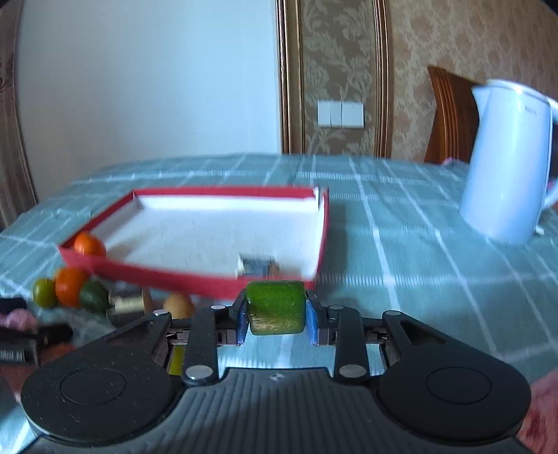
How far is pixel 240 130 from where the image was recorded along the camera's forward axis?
916 millimetres

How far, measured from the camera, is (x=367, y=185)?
461 millimetres

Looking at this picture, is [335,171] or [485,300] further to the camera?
[335,171]

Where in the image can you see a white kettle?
[505,164]

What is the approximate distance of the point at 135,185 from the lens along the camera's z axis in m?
0.531

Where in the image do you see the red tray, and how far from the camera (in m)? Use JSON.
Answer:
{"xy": [195, 277], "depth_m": 0.206}

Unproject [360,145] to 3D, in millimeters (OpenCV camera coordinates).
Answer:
(312, -327, 904)

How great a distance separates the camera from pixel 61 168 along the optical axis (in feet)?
2.828

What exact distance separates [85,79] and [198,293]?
1108 mm

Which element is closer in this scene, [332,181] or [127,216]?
[127,216]

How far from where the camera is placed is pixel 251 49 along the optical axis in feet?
2.530

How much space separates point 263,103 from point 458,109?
0.811 meters

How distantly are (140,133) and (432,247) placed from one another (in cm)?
101.7

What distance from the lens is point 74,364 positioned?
0.153ft

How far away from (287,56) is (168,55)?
44.2 cm

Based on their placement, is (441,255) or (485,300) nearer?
(485,300)

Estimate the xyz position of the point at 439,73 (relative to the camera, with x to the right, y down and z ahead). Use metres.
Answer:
(0.676, -0.659, 0.777)

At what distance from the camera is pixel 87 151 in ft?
2.814

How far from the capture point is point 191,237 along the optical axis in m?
0.318
